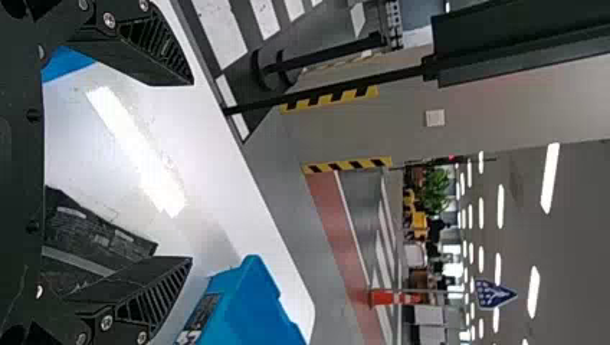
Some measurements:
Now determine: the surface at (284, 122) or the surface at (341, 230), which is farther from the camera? the surface at (341, 230)
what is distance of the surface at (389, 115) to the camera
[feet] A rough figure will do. 8 feet
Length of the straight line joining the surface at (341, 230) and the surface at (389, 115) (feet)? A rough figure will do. 6 feet
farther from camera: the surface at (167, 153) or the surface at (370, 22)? the surface at (370, 22)
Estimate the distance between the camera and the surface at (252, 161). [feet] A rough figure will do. 7 feet
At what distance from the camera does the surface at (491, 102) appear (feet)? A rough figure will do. 7 feet
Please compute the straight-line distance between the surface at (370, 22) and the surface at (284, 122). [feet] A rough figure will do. 24 feet
